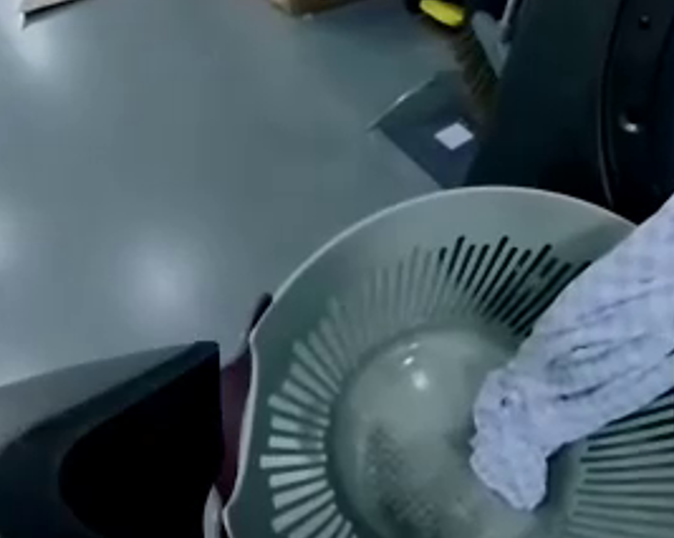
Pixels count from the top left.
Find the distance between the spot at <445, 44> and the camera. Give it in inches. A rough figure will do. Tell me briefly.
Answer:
The spot at <445, 44> sits 31 inches from the camera.
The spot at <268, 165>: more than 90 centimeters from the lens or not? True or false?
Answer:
False.
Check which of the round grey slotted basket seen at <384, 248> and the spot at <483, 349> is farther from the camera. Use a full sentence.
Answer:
Depth comparison of the round grey slotted basket seen at <384, 248> and the spot at <483, 349>: the farther is the spot at <483, 349>.
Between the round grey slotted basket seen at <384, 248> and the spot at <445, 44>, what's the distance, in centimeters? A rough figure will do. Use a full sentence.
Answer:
The vector from the round grey slotted basket seen at <384, 248> to the spot at <445, 44> has a length of 77 centimeters.
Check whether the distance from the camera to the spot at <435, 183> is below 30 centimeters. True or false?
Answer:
False.
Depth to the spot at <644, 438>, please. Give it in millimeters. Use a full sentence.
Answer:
The spot at <644, 438> lies at roughly 291 millimeters from the camera.
